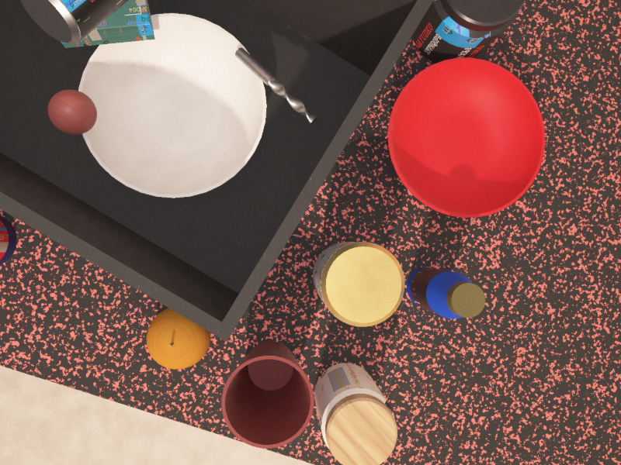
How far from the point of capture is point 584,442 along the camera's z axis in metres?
0.522

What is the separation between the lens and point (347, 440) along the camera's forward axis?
1.290ft

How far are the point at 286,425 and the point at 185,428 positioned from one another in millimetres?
1025

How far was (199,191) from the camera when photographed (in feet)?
1.463

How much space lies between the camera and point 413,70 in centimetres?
51.9

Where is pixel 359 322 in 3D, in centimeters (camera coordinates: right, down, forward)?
(4.2, 7.8, 39.8)

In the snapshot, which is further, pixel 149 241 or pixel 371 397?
pixel 149 241

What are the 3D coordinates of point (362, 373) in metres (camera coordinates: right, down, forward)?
(0.052, 0.143, 0.468)

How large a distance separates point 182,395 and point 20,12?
0.441 metres

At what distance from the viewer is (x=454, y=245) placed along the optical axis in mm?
517

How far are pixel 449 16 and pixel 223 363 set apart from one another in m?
0.416

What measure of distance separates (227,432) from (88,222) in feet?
0.868

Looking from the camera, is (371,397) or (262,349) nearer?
(371,397)

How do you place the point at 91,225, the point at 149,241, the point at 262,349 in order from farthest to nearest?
the point at 149,241 → the point at 262,349 → the point at 91,225

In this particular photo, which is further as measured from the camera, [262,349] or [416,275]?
[416,275]

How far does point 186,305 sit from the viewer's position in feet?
1.084

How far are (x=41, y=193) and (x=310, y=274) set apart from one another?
269 mm

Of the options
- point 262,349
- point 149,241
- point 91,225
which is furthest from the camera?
point 149,241

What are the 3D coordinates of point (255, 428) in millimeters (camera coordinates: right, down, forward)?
(-49, 175, 412)

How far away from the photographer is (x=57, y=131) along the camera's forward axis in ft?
1.606

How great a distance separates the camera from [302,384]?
43.8 cm

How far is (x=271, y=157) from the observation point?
0.503m

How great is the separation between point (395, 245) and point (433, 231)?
0.150 ft
